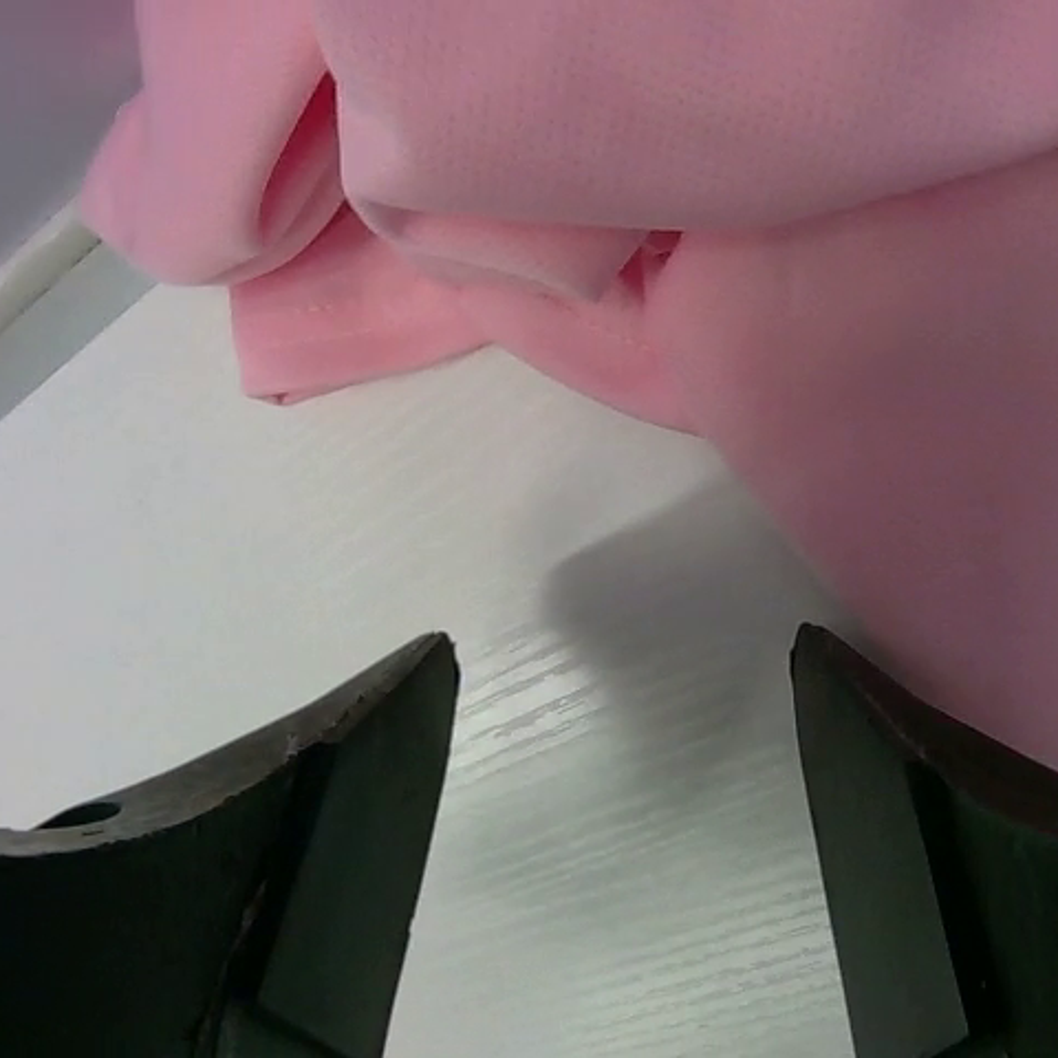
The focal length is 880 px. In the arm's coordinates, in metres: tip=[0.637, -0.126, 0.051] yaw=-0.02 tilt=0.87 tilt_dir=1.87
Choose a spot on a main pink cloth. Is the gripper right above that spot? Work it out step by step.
Main pink cloth: at (986, 274)
Spot straight below the gripper: (652, 635)
Error right in the image ≈ 0.058 m
Error up in the image ≈ 0.057 m
Image right, in the arm's axes = (cos(yaw), sin(yaw)) = (cos(-0.02), sin(-0.02)) = (1.000, -0.020)
Image up, in the arm's axes = (-sin(yaw), cos(yaw)) = (0.020, 1.000)
Move = error right * image right + error up * image up = 0.058 * (1.000, -0.020) + 0.057 * (0.020, 1.000) = (0.059, 0.056) m
New position = tip + move = (0.637, -0.126) + (0.059, 0.056) = (0.696, -0.070) m
Length of the move = sqrt(0.059^2 + 0.056^2) = 0.081 m
Lined up (within 0.02 m)? 0.081 >= 0.02, so no
